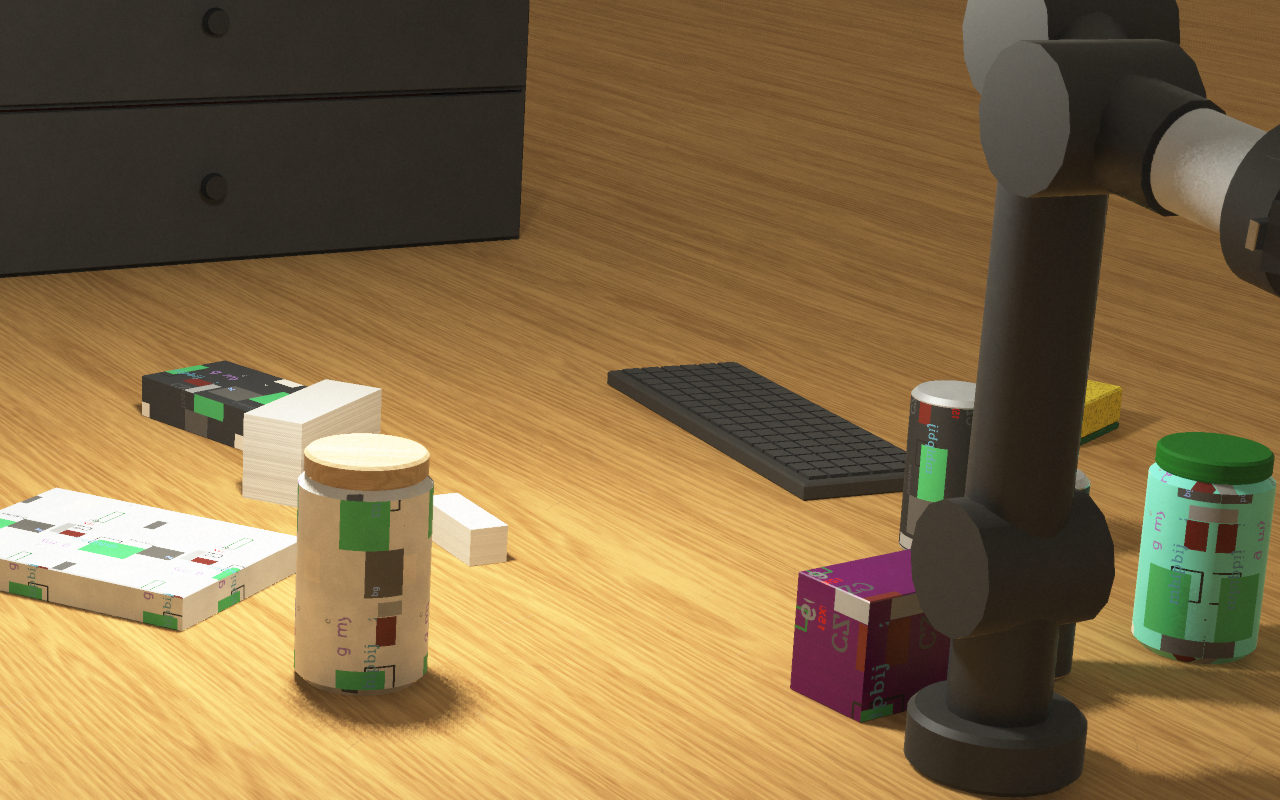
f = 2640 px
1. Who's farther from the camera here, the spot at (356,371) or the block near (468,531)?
the spot at (356,371)
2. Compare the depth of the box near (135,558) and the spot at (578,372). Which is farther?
the spot at (578,372)
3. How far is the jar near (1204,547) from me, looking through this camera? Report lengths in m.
1.71 meters
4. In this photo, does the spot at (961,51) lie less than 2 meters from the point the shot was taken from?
no
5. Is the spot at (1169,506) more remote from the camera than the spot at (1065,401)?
yes
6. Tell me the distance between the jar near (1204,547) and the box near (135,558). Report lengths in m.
0.70 meters
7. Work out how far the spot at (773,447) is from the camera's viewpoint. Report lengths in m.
2.12 meters
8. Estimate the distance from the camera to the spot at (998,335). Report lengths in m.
1.46 meters
